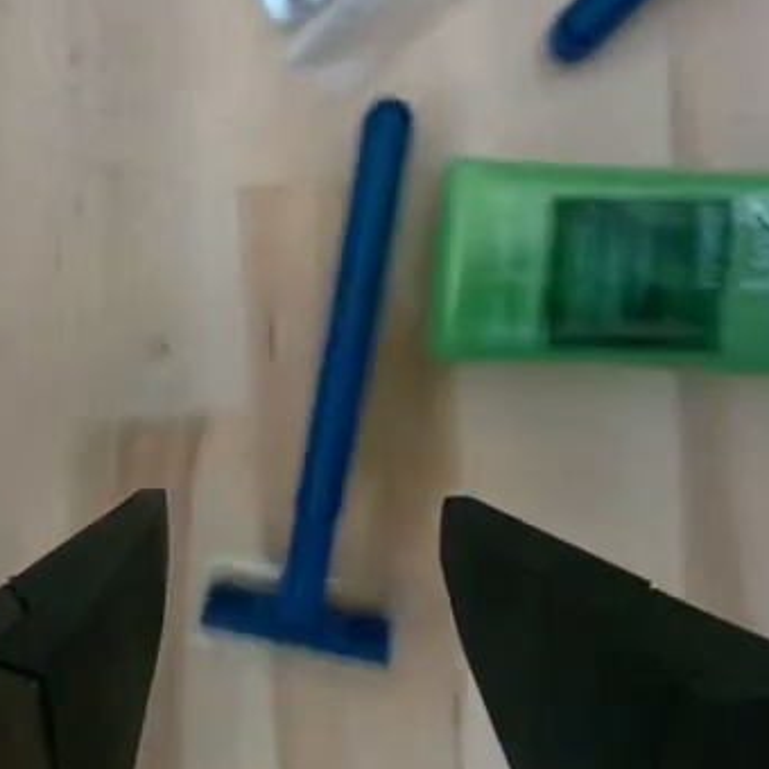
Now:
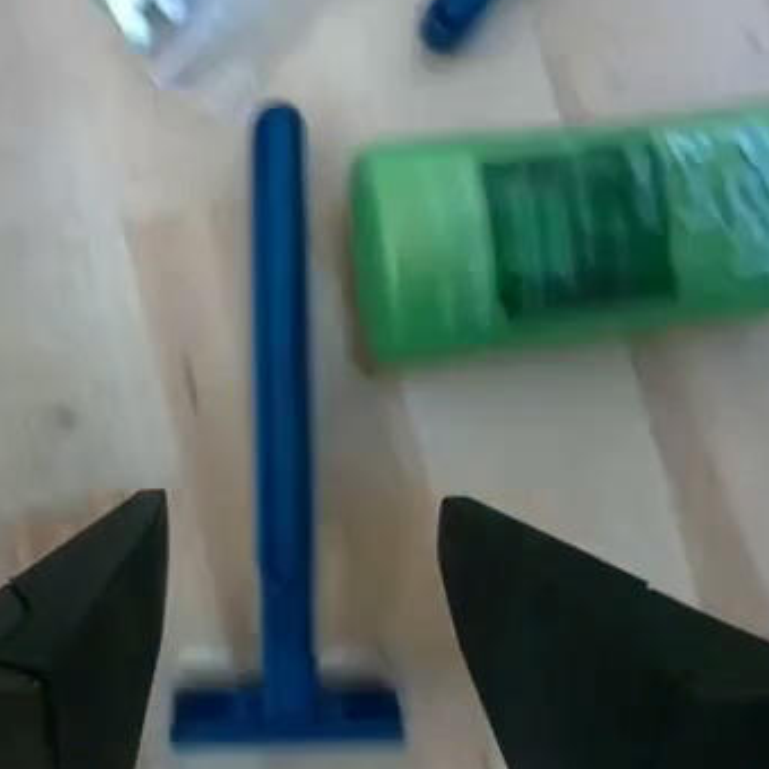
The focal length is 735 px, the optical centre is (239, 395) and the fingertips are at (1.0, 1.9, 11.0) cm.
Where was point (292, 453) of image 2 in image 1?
[340, 416]
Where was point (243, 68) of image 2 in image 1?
[368, 52]
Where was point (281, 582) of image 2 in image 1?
[309, 519]
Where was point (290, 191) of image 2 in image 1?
[385, 184]
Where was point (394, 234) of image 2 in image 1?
[462, 248]
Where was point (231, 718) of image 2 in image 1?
[252, 616]
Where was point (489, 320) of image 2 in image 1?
[533, 342]
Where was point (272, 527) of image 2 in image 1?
[310, 472]
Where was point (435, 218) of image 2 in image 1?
[500, 241]
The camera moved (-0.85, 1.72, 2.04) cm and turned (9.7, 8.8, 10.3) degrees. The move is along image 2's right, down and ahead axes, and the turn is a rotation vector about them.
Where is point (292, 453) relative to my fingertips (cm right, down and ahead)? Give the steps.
In image 1: (340, 416)
Lens distortion: small
Corrected for the turn = (340, 416) rotated by (-9.7, -8.8, -10.3) degrees = (241, 533)
Shift in y = 533 − 453 = 80 px
Pixels from centre = 533 − 395 = 138 px
Depth = (focal length × move down − pixels from centre × move ahead) / shift = (735 × 1.72 − 138 × 2.04) / 80 = (1264.2 − 281.52) / 80 = 982.68 / 80 = 12.3 cm
Right of the camera = (x − centre x) × depth / focal length = (292 − 239) × 12.3 / 735 = 0.9 cm
Down from the camera = (y − centre y) × depth / focal length = (453 − 395) × 12.3 / 735 = 1.0 cm
From the fingertips = (right, down, depth) − fingertips = (0.9, 1.0, 12.3) − (1.0, 1.9, 11.0) = (-0.1, -0.9, 1.3) cm
Between the fingers? maybe
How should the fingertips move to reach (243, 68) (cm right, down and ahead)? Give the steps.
In image 1: (368, 52)
Lens distortion: small
Corrected for the turn = (368, 52) rotated by (-9.7, -8.8, -10.3) degrees = (202, 189)
Shift in y = 189 − 68 = 121 px
Pixels from centre = 189 − 395 = -206 px
Depth = (focal length × move down − pixels from centre × move ahead) / shift = (735 × 1.72 − (-206) × 2.04) / 121 = (1264.2 − (-420.24)) / 121 = 1684.44 / 121 = 13.9 cm
Right of the camera = (x − centre x) × depth / focal length = (243 − 239) × 13.9 / 735 = 0.1 cm
Down from the camera = (y − centre y) × depth / focal length = (68 − 395) × 13.9 / 735 = -6.2 cm
From the fingertips = (right, down, depth) − fingertips = (0.1, -6.2, 13.9) − (1.0, 1.9, 11.0) = (-0.9, -8.1, 2.9) cm
Between the fingers? no
